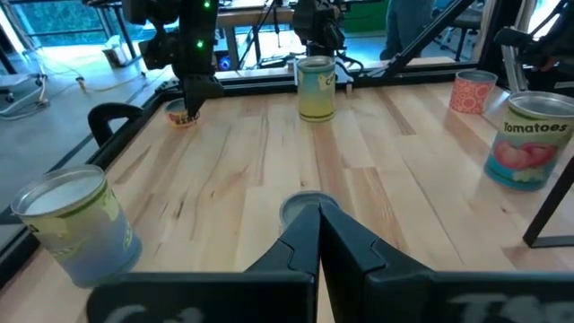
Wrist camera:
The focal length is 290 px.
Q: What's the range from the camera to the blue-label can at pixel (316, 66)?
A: 18.9 inches
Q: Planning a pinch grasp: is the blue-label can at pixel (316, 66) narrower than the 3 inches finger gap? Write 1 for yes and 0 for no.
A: 1
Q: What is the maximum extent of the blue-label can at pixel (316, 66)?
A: 4.4 inches
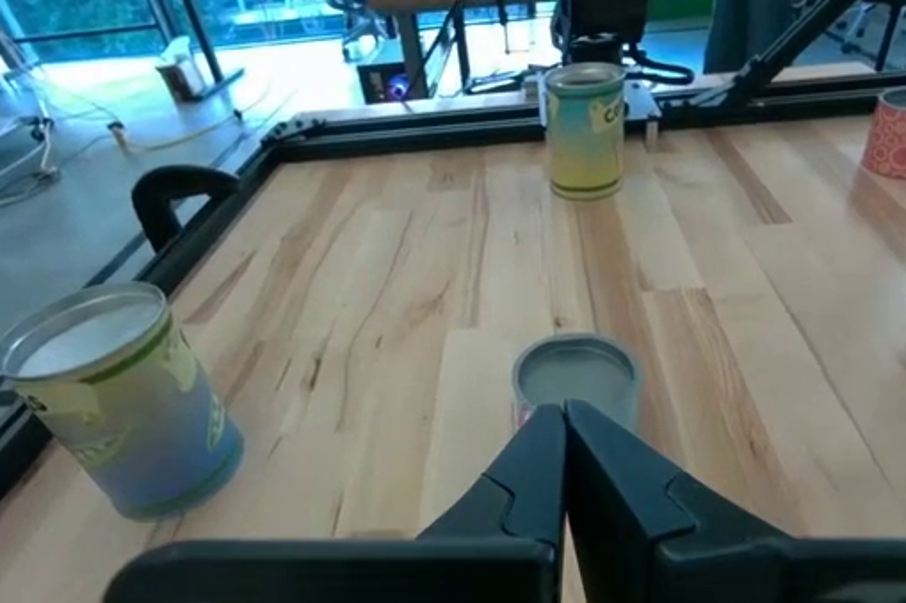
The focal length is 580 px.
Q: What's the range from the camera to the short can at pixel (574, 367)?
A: 12.0 inches
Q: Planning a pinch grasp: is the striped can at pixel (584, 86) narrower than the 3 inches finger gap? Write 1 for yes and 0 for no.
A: 1
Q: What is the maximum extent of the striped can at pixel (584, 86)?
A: 4.5 inches
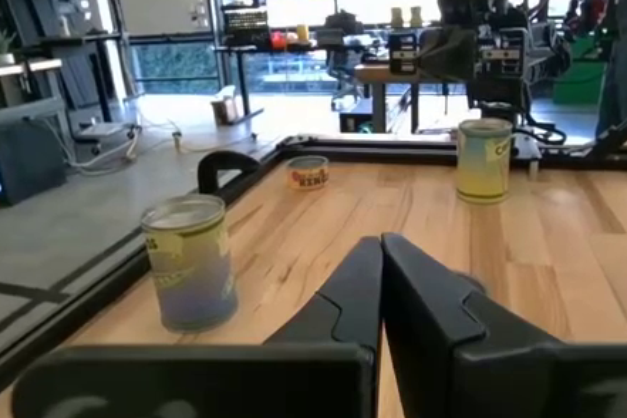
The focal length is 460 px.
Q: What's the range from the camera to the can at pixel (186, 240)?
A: 14.2 inches
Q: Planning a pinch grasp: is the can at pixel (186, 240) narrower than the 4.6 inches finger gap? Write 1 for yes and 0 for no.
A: 1
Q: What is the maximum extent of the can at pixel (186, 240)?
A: 4.5 inches
